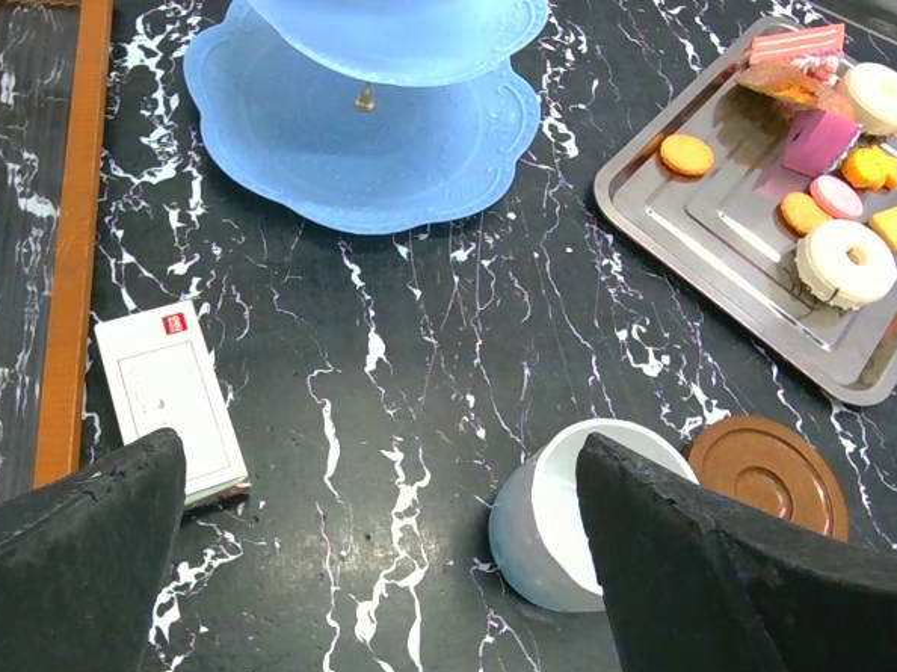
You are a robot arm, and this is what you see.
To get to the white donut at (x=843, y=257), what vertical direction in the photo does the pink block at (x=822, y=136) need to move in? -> Down
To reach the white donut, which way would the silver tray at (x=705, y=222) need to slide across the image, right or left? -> Right
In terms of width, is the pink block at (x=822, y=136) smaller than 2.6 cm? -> No
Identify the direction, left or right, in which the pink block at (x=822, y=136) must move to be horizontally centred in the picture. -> Left
